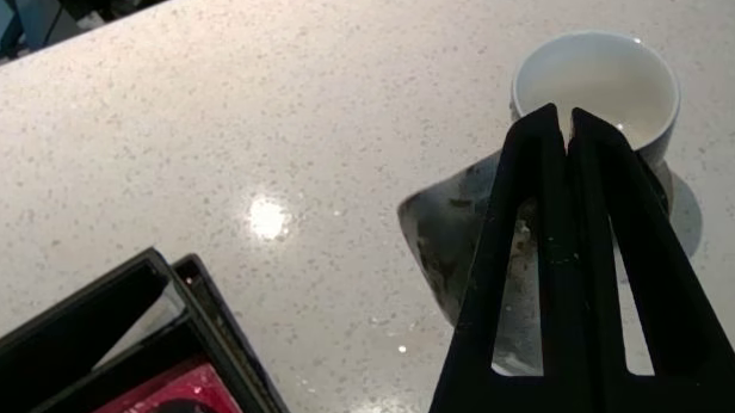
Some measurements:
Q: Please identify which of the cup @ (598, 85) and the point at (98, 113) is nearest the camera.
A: The cup @ (598, 85).
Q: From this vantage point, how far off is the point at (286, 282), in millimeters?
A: 483 mm.
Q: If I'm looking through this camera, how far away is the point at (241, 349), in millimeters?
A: 452 mm.
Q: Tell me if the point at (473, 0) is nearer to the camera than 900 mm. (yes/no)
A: Yes.
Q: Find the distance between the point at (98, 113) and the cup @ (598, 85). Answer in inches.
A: 13.9 in.
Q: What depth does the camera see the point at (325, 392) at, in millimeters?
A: 442 mm.
